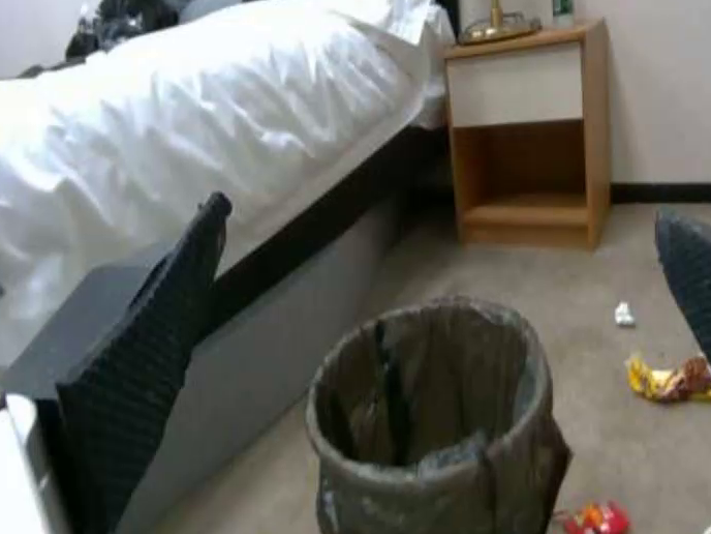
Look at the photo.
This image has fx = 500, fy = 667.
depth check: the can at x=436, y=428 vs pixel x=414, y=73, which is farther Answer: pixel x=414, y=73
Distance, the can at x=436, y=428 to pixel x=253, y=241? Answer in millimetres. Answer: 433 millimetres
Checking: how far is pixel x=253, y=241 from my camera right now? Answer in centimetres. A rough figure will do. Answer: 92 centimetres
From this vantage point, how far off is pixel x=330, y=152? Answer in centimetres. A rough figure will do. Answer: 104 centimetres
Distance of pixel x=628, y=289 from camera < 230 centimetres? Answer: yes
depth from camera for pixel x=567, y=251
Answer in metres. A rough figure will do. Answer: 1.32 metres
